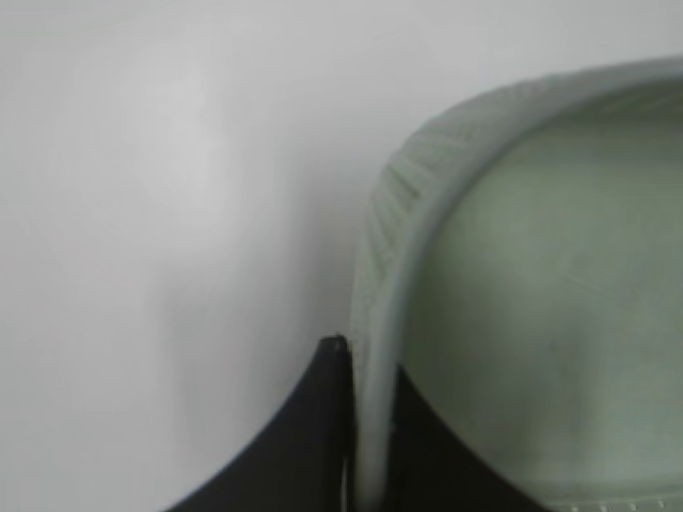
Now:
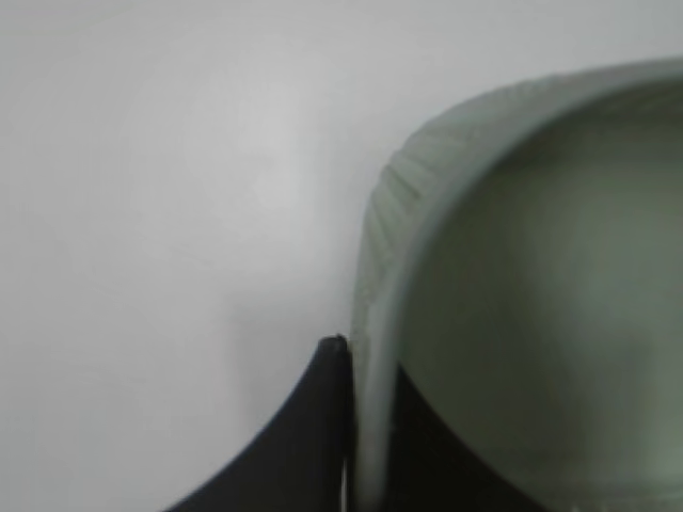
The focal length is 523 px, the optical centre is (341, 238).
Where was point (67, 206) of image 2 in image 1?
[34, 270]
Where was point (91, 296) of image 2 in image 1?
[58, 363]
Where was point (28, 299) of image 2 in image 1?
out of view
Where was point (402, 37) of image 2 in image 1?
[393, 119]
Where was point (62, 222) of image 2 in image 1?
[27, 286]
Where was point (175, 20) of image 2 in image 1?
[162, 83]
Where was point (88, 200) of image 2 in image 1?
[57, 264]
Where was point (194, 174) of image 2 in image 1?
[177, 241]
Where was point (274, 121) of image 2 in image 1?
[263, 191]
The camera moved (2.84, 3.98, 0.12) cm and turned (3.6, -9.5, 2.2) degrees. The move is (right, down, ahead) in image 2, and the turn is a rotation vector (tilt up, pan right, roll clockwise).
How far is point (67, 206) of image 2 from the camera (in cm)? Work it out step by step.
In image 1: (34, 270)
Lens distortion: small
Without the rotation = (34, 270) rotated by (-3.6, 9.5, -2.2) degrees = (142, 309)
Shift in y = 309 − 206 = 103 px
Pixels from centre = 309 − 238 = 71 px
Depth = (focal length × move down − pixels from centre × move ahead) / shift = (523 × 3.98 − 71 × 0.12) / 103 = (2081.54 − 8.52) / 103 = 2073.02 / 103 = 20.1 cm
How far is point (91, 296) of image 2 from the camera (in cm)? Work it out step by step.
In image 1: (58, 363)
Lens distortion: small
Without the rotation = (58, 363) rotated by (-3.6, 9.5, -2.2) degrees = (163, 397)
Shift in y = 397 − 296 = 101 px
Pixels from centre = 397 − 238 = 159 px
Depth = (focal length × move down − pixels from centre × move ahead) / shift = (523 × 3.98 − 159 × 0.12) / 101 = (2081.54 − 19.08) / 101 = 2062.46 / 101 = 20.4 cm
